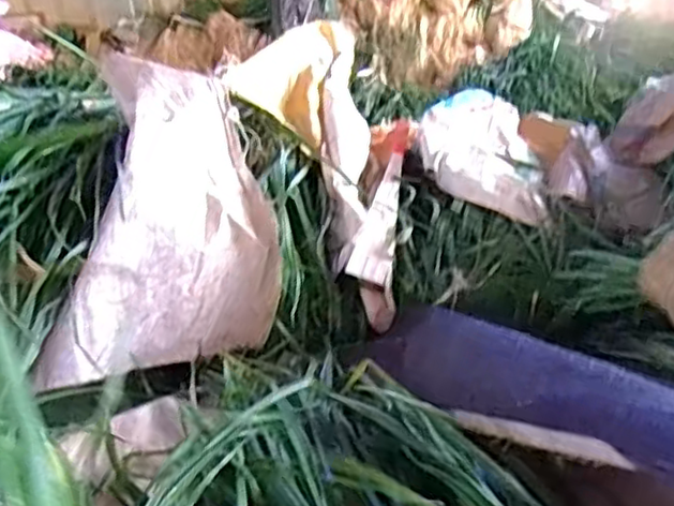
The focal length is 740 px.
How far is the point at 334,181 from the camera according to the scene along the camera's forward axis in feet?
3.552

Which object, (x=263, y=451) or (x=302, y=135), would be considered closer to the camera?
(x=263, y=451)

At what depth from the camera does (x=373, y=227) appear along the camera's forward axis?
1.023 meters

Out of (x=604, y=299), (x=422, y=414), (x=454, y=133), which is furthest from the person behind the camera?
(x=454, y=133)

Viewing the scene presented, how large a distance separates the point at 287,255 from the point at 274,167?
17.5 centimetres

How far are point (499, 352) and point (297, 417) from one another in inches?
7.84

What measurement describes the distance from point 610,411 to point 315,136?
75.3 centimetres

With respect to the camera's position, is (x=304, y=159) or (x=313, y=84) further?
(x=313, y=84)

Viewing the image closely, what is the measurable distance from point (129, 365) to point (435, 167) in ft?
1.676

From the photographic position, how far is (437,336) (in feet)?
2.637

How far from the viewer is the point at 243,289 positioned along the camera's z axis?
3.329ft

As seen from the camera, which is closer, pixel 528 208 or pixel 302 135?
pixel 528 208

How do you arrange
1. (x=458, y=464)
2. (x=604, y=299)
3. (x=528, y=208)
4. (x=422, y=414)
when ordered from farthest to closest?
(x=528, y=208)
(x=604, y=299)
(x=422, y=414)
(x=458, y=464)

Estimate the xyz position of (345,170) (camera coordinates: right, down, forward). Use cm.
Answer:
(1.3, -12.7, 114.5)

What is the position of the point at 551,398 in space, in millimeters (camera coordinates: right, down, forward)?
(173, 117, 594)

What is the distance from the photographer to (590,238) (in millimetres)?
1006

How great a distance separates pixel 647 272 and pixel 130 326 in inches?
24.25

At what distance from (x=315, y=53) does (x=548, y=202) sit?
51.3cm

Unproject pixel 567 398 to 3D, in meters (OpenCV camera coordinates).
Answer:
(0.182, 0.115, 0.581)

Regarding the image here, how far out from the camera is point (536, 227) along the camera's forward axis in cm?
101.4

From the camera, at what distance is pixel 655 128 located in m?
1.201

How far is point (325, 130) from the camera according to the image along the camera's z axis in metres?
1.200

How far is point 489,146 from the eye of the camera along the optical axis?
116.8cm
